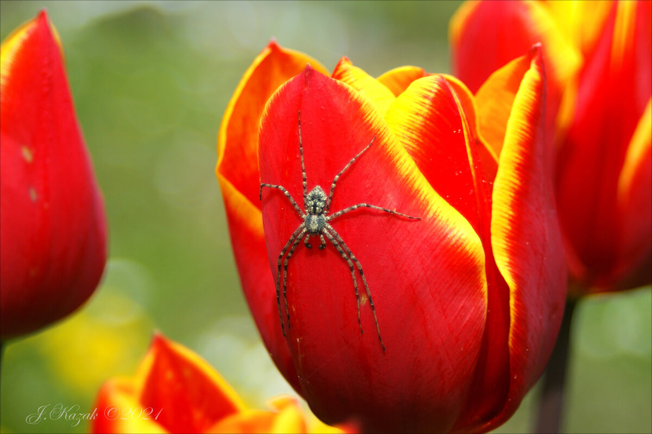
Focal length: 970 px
**Question:** Where along the depth axis is the spider at (323, 229), counting from the camera?
**Answer:** 14.1 centimeters.

**Question:** In this image, which is closer: the tulip petal at (527, 238) or pixel (575, 177)?
**Answer:** The tulip petal at (527, 238).

**Question:** Checking: how far is pixel (268, 65) from my camera right now?
**Answer:** 16.1 centimeters.

**Question:** How much extra depth does pixel (578, 215) have over pixel (320, 200)?
**Answer:** 3.7 centimeters.

